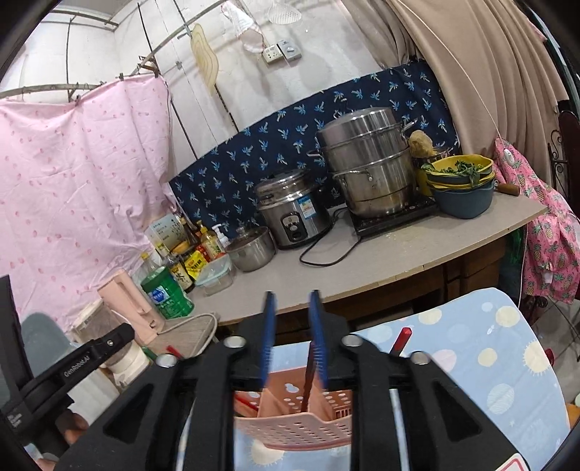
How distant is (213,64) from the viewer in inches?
25.59

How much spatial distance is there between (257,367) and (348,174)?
0.63m

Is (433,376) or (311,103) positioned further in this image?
(311,103)

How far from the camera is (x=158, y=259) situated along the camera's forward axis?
0.94 meters

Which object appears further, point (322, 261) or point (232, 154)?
point (232, 154)

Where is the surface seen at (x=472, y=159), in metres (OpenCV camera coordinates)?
(0.576, -0.269, 0.504)

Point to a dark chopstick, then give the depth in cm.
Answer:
(308, 377), 21.7 cm

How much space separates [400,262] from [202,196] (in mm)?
998

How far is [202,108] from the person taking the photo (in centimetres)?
98.5

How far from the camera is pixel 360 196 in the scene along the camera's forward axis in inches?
25.46

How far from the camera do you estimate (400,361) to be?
0.07 m

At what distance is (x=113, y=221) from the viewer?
0.71 meters

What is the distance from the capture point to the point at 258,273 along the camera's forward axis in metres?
0.79

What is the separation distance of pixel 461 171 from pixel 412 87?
52.9 cm

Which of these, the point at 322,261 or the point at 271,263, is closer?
the point at 322,261

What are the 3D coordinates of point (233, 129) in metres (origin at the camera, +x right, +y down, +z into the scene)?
(-0.298, -0.587, 1.020)

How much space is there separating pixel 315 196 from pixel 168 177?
2.788 ft

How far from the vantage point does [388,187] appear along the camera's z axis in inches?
23.43
